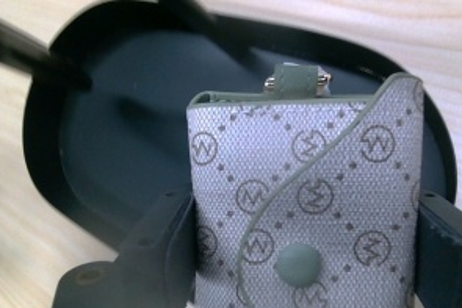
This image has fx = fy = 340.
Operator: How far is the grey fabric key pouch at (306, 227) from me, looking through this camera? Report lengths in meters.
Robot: approx. 0.079 m
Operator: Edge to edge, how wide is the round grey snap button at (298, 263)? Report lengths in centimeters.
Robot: approx. 1.0 cm
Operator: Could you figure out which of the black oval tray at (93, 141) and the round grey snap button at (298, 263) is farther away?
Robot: the black oval tray
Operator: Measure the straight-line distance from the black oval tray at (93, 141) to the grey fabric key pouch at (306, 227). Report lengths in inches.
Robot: approx. 9.3 in
